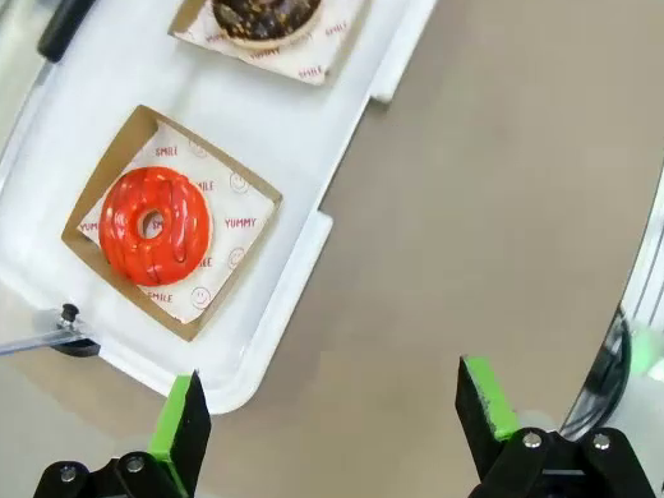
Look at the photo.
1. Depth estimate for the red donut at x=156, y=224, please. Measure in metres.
0.337 m
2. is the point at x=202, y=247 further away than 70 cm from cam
No
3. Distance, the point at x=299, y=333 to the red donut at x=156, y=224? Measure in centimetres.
14.0 cm
